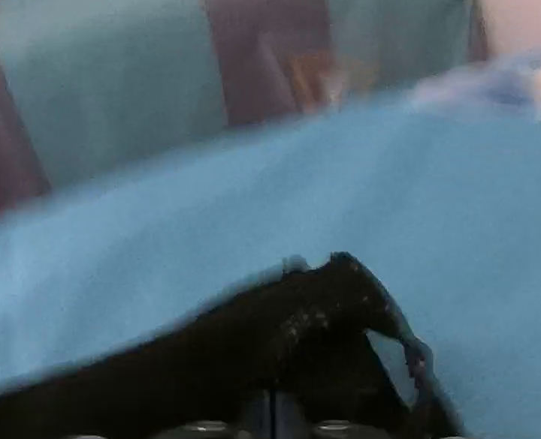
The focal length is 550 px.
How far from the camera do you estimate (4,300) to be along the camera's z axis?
8.42 inches

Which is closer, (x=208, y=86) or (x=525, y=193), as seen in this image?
(x=525, y=193)

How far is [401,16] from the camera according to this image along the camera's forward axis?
75.7 cm

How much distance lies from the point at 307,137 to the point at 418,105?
68 millimetres

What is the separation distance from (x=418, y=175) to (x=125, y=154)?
0.501 m

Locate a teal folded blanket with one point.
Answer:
(123, 55)

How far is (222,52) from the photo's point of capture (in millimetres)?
687

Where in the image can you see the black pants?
(318, 326)

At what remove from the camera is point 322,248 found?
0.220m

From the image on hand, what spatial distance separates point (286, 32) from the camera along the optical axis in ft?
2.331

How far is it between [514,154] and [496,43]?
623 mm

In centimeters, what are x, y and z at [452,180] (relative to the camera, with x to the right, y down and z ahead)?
(8.3, -1.9, 24.6)

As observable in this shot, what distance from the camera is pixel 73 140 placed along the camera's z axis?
0.648 meters

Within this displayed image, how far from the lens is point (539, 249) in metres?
0.211

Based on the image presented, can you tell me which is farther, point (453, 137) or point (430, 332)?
point (453, 137)

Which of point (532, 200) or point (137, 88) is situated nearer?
point (532, 200)

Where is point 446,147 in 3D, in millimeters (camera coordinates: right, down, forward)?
(86, -36, 265)

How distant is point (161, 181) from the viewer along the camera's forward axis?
259mm

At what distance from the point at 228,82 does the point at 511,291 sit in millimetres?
564
